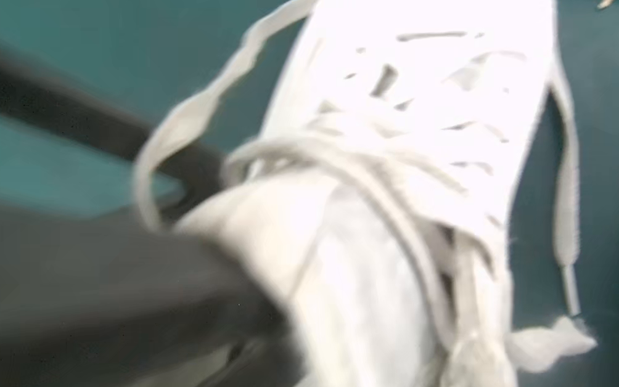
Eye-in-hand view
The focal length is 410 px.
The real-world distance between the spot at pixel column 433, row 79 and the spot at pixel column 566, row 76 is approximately 10.6 centimeters.
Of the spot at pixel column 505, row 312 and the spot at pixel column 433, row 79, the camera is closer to the spot at pixel column 505, row 312.
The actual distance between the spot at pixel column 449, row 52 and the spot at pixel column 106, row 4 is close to 18.7 centimeters.
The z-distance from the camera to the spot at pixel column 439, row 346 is 7.5 centimeters.
